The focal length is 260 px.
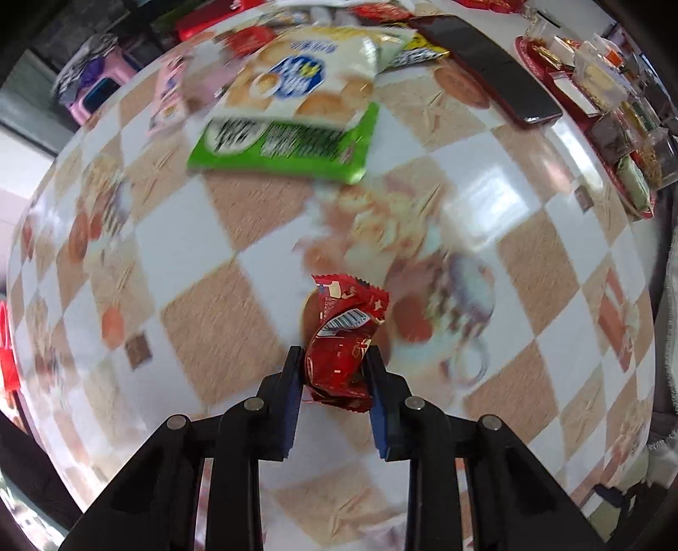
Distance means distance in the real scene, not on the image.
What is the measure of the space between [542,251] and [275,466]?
0.195 m

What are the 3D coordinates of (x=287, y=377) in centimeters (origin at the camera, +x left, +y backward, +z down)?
(1.7, -9.0, 3.2)

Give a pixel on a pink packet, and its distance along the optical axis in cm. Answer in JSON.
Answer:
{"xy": [170, 98], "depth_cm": 11.9}

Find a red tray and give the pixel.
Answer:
[589,98]

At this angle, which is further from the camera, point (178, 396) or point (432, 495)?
point (178, 396)

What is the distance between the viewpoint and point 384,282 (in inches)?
4.71

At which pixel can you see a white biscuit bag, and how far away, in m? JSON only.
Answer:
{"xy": [301, 76], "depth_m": 0.113}

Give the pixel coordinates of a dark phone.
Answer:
(487, 68)

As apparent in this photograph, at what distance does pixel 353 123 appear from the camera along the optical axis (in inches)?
4.57

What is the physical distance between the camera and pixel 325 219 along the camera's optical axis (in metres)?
0.123

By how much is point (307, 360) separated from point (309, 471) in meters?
0.071

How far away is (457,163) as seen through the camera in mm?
124

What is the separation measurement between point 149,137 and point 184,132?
0.128 ft

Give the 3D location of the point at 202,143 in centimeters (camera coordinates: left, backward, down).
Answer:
(7.8, -12.5, -8.7)

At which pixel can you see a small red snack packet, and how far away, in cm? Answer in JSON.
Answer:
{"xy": [343, 339], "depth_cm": 9.9}

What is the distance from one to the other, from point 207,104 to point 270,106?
6.2 centimetres

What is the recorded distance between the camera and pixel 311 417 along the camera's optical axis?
0.116 meters

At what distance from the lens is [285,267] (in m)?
0.122

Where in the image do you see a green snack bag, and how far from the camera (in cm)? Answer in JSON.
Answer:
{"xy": [288, 148], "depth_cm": 12.1}

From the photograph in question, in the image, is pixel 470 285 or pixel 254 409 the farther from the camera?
pixel 470 285

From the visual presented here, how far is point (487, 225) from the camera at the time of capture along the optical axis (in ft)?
0.394

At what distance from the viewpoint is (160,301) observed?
0.405ft

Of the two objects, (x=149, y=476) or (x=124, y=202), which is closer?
(x=149, y=476)
